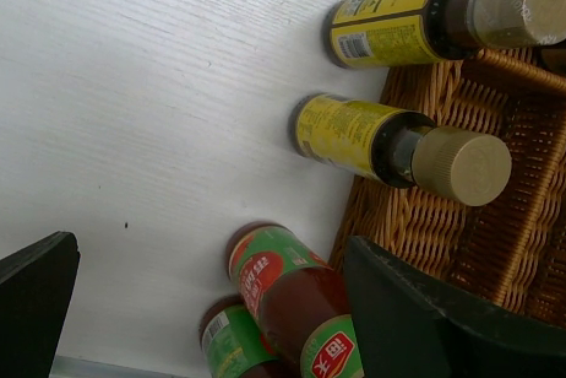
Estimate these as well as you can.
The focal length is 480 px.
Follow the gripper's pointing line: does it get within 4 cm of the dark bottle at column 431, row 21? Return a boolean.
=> false
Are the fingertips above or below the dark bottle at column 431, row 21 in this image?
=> below
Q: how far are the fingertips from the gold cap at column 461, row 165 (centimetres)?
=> 10.0
